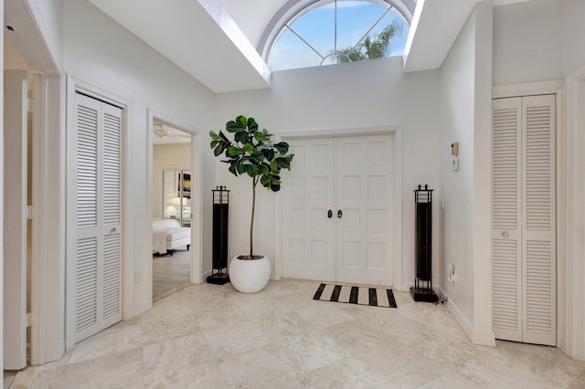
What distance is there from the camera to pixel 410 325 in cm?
263

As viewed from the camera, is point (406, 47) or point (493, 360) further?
point (406, 47)

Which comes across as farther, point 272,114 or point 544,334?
point 272,114

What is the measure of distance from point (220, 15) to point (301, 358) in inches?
120

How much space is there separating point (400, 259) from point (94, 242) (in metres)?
3.26

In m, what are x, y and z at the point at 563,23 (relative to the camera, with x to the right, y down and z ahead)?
(2.18, -1.38, 2.28)

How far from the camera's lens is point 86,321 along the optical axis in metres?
2.36

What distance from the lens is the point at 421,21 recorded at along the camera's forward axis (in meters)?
2.58

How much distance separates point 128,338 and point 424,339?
2495mm

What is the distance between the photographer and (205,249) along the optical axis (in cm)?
397

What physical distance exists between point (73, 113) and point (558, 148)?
386 cm

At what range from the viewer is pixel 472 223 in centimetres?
239

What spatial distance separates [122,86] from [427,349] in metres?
3.52

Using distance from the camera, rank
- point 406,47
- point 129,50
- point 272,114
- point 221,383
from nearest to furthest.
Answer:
point 221,383
point 129,50
point 406,47
point 272,114

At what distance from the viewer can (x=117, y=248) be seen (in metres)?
2.67

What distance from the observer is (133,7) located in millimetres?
2410

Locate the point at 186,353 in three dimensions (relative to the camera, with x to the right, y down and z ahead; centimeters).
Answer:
(-81, 122, 216)

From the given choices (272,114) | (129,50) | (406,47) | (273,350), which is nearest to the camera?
(273,350)

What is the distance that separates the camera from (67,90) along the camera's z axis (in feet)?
7.07

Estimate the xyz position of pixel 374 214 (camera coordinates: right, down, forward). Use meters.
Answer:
(1.08, 0.26, 3.74)

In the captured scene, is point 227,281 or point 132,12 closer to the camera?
point 132,12

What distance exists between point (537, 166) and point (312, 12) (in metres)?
3.49

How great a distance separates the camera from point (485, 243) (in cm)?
234
